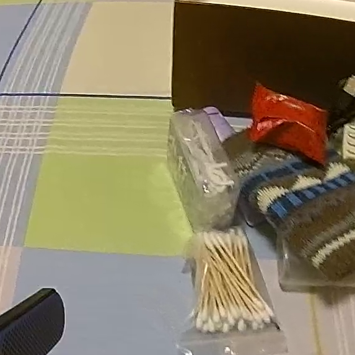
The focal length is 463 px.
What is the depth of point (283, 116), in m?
0.340
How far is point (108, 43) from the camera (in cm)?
49.5
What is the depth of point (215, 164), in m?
0.336
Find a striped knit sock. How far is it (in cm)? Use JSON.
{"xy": [319, 210], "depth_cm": 31.5}
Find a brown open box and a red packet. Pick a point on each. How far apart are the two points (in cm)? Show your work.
Brown open box: at (324, 62), depth ≈ 38.7 cm
Red packet: at (287, 120), depth ≈ 33.9 cm
Offset in the image plane ≈ 7.2 cm
Depth offset = 38.7 - 33.9 = 4.8 cm
Straight-line distance = √(offset in the image plane² + depth offset²) = √(7.2² + 4.8²) = 8.7 cm
